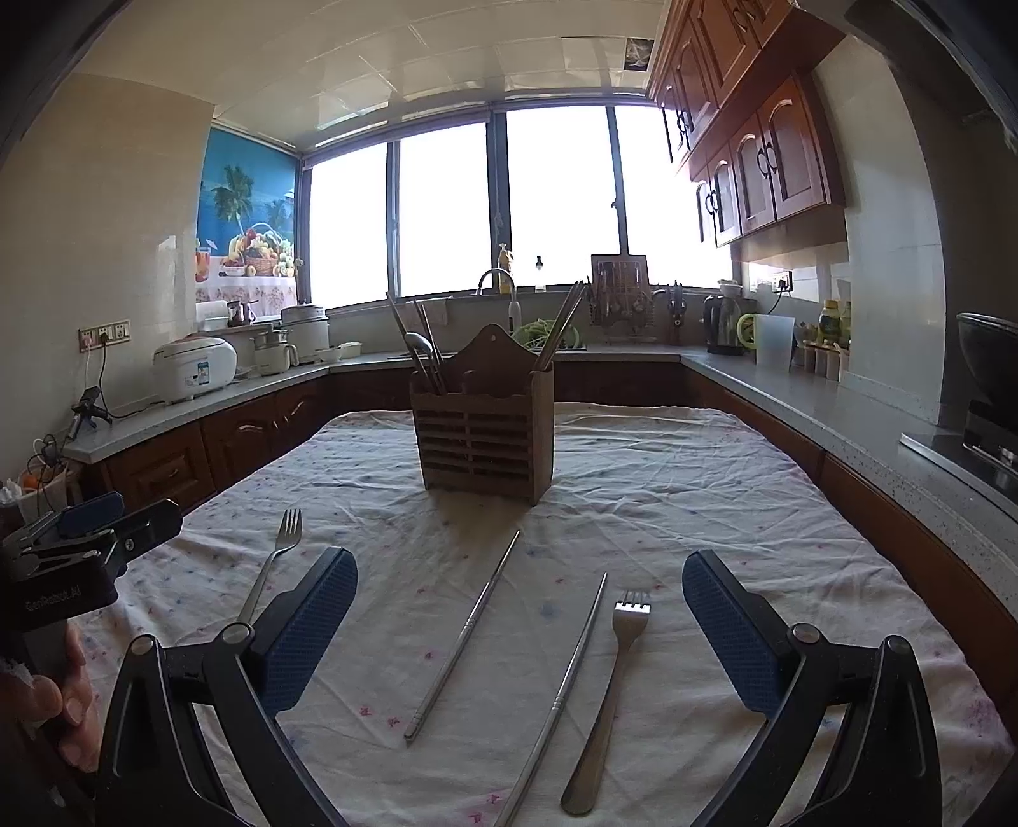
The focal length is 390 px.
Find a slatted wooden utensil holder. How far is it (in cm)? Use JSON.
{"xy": [485, 437], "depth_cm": 40.3}
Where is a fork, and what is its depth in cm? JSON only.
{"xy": [630, 616], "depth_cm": 21.8}
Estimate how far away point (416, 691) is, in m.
0.182
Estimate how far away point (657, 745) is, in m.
0.137
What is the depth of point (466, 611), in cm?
25.1
